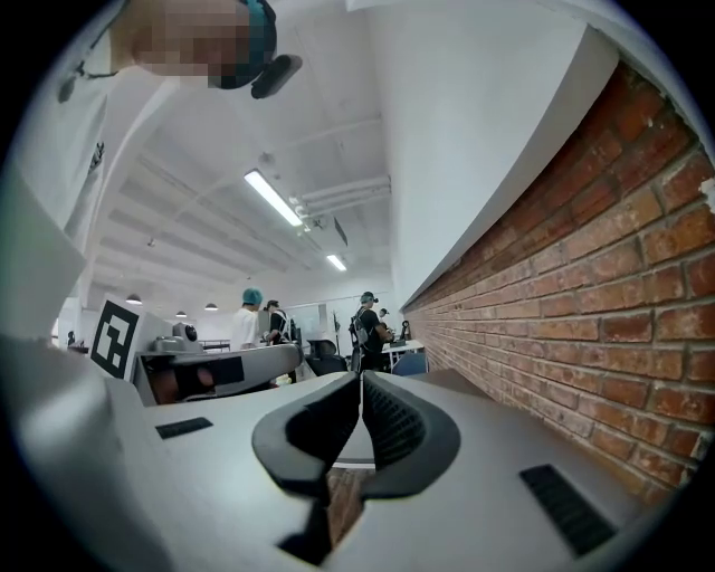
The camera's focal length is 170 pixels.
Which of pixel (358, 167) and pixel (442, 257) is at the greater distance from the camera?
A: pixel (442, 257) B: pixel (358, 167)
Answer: B
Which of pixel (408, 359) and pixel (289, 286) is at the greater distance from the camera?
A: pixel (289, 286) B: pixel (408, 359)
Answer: A
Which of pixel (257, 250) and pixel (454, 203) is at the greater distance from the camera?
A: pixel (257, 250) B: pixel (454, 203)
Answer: A
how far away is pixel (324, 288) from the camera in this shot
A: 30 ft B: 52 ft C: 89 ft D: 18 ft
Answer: D
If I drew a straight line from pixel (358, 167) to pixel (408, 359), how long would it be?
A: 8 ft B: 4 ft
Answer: A
